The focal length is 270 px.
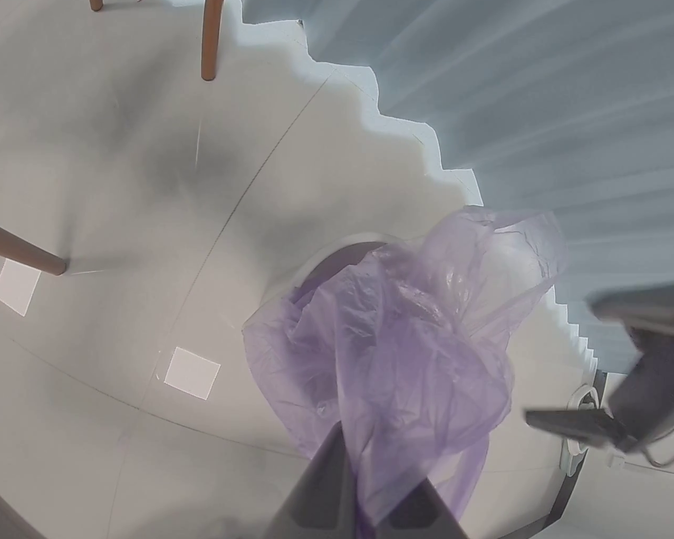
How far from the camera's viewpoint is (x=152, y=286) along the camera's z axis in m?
0.392

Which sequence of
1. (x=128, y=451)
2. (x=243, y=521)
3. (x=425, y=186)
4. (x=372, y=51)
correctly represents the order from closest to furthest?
(x=128, y=451) → (x=243, y=521) → (x=372, y=51) → (x=425, y=186)

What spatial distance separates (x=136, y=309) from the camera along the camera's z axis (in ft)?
1.241

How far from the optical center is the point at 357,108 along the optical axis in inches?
22.56

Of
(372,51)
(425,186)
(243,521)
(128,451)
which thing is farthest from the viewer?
(425,186)

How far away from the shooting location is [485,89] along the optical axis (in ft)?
1.495

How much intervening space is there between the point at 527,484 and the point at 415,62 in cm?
168.7

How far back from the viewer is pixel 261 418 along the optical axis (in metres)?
0.449

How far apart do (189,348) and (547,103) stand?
0.774 meters

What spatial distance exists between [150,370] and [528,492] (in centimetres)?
164.7

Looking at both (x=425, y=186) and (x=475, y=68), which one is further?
(x=425, y=186)

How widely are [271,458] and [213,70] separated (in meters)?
0.721

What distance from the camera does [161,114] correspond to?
0.399 m

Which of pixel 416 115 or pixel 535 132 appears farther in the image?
pixel 416 115

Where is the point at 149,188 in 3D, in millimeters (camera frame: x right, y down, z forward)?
(-308, -133, 394)

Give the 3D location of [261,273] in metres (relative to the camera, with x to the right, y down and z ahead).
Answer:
(-0.130, 0.008, 0.470)

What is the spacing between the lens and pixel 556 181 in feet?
1.681

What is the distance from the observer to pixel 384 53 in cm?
49.7

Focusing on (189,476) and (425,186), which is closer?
(189,476)

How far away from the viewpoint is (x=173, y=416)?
1.267 feet

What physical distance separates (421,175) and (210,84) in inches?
20.06

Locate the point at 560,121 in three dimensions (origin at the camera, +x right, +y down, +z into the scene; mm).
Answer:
(403, -279, 371)

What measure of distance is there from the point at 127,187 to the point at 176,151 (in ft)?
0.334
